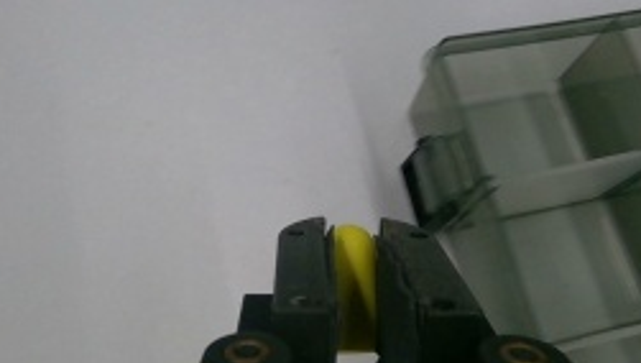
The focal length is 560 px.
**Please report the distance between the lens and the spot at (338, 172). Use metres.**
0.205 m

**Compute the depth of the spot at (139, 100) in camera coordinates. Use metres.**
0.208 m

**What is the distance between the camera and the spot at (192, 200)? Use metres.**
0.195 m

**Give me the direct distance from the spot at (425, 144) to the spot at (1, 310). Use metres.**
0.147 m

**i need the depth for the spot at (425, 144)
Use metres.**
0.177 m

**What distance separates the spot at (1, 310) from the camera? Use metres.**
0.174 m

